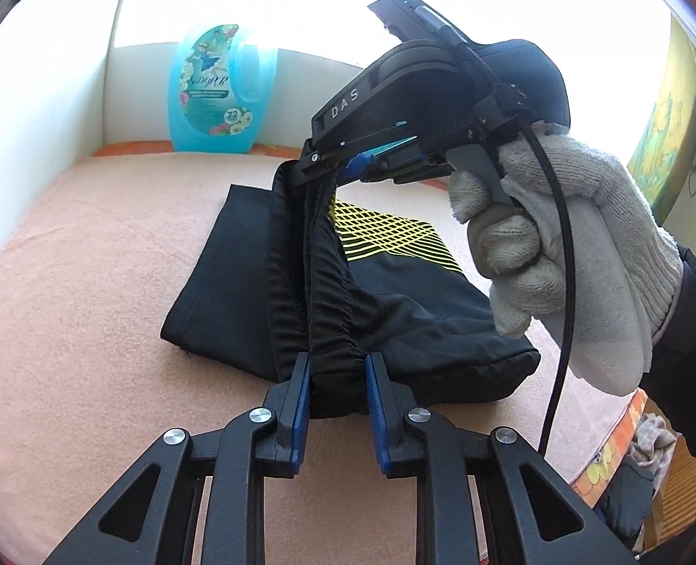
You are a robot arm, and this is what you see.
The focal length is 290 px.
From this vantage point, how far off is the spot at [402, 241]? Answer: Around 30.0 cm
From this vantage point, how far off is the spot at [457, 355]? Answer: Around 16.9 cm
From this vantage point, how far off is the spot at [272, 120]? Answer: Around 43.7 cm
From this vantage point, how far off is the spot at [336, 517]? Answer: Around 11.2 cm
From this vantage point, how far off is the spot at [578, 245]? Answer: Around 9.0 cm
